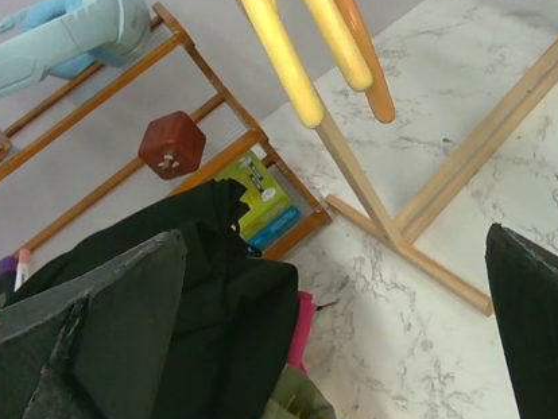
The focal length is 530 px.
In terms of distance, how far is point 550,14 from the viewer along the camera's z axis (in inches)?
28.90

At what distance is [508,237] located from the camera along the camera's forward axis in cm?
12.6

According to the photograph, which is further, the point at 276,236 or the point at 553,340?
the point at 276,236

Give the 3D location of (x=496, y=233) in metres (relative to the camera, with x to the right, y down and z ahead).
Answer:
(0.058, 0.007, 0.136)

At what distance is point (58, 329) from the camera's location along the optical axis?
0.294 ft

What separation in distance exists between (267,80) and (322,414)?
60.9 centimetres

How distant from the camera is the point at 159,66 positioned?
2.765 feet

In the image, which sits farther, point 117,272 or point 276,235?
point 276,235

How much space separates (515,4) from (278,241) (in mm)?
534

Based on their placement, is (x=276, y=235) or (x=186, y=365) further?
(x=276, y=235)

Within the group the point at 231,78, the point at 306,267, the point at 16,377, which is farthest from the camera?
the point at 231,78

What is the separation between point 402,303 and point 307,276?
5.46 inches

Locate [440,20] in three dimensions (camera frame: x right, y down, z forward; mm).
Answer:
(275, -323, 858)

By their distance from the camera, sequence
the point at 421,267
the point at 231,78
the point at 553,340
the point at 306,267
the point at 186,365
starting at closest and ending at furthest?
the point at 553,340, the point at 186,365, the point at 421,267, the point at 306,267, the point at 231,78

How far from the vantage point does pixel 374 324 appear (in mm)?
589

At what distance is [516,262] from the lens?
0.391 ft

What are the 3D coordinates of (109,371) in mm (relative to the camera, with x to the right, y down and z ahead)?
(-32, 31, 108)

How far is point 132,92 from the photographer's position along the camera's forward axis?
0.855 metres

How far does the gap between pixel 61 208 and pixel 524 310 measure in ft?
3.034

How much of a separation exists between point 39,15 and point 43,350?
641 millimetres

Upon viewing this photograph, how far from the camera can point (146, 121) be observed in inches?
35.02

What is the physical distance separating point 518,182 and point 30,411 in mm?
607

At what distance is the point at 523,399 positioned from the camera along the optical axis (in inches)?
4.63
